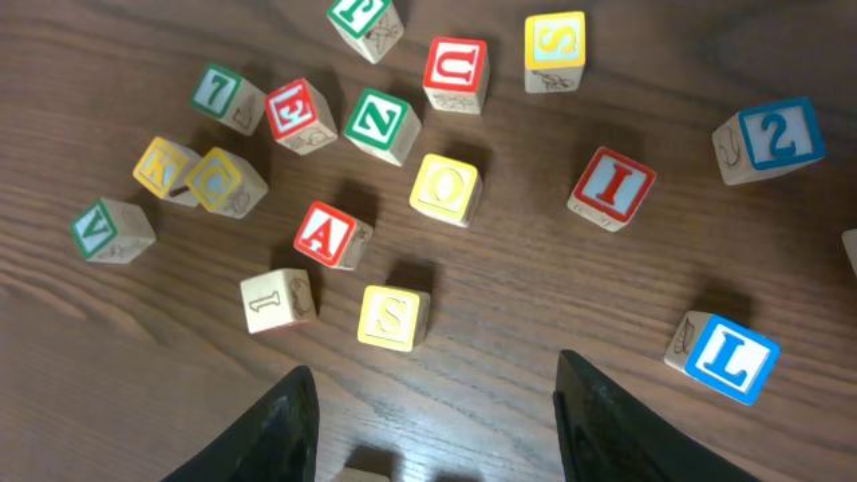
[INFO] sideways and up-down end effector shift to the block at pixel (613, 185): right: 9.0 cm, then up: 0.8 cm
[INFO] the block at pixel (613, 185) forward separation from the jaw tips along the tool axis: 12.9 cm
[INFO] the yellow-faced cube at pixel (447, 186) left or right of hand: right
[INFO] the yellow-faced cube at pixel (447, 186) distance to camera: 22.6 cm
